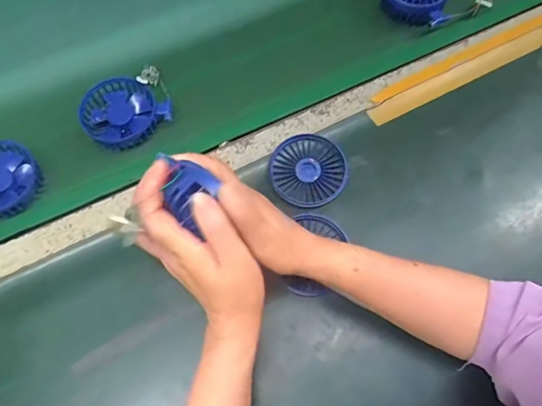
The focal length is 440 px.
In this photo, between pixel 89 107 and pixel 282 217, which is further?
pixel 89 107

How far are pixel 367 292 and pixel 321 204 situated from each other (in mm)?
139

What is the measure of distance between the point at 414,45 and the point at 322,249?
0.379 metres

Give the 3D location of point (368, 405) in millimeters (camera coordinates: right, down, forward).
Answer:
(99, 206, 448)

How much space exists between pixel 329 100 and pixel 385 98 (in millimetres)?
67

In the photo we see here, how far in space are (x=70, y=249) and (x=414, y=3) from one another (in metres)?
0.510

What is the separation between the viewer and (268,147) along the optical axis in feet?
1.735

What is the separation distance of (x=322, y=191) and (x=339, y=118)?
10.0 cm

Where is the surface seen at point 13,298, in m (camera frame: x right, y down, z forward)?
(-0.271, 0.100, 0.465)

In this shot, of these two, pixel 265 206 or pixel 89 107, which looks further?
pixel 89 107

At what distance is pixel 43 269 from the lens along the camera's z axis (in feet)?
1.564

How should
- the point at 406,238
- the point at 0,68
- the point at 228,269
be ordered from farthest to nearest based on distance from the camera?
the point at 0,68, the point at 406,238, the point at 228,269

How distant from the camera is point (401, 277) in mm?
386

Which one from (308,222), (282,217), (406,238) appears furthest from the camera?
(406,238)

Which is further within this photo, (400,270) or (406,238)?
(406,238)

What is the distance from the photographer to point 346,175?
50.5cm

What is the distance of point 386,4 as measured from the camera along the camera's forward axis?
0.587 m

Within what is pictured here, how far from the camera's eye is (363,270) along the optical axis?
0.381m

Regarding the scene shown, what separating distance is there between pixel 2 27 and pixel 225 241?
1.729ft

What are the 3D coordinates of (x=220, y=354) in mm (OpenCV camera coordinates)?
(-39, 120, 349)

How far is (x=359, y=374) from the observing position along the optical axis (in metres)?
0.456

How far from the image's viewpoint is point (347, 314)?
46.3 centimetres

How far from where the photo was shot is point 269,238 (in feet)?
1.192
